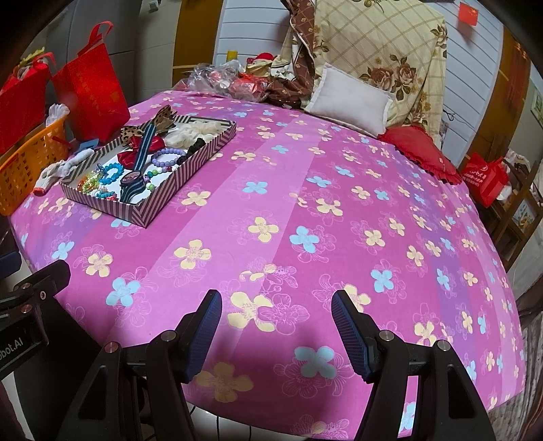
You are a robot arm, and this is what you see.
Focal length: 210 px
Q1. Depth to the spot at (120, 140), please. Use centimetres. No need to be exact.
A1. 33 centimetres

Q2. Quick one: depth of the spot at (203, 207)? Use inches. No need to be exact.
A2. 11 inches

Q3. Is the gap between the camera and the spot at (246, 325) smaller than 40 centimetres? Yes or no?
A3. yes

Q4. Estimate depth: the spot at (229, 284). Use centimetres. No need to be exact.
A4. 20 centimetres

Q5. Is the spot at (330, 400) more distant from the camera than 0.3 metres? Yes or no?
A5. no

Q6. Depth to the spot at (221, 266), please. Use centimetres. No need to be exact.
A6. 22 centimetres

